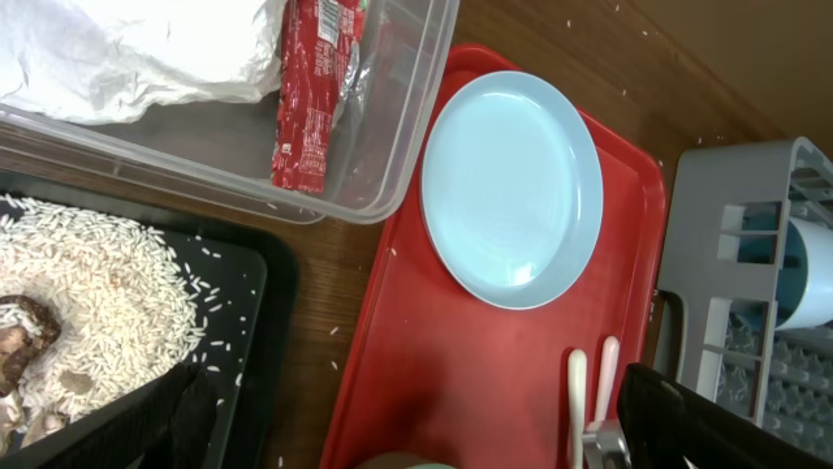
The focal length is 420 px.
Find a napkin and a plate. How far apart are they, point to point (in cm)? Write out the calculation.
Napkin: at (117, 52), depth: about 19.6 cm
Plate: at (516, 189), depth: about 35.0 cm
Gap in the image plane: about 22.7 cm
Depth gap = 35.0 - 19.6 = 15.4 cm
Straight-line distance = sqrt(gap in the image plane^2 + depth gap^2) = sqrt(22.7^2 + 15.4^2) = 27.4 cm
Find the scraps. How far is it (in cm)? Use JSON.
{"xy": [93, 313], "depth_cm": 21.1}
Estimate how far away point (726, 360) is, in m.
0.392
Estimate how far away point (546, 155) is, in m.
0.364
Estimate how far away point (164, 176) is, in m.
0.230
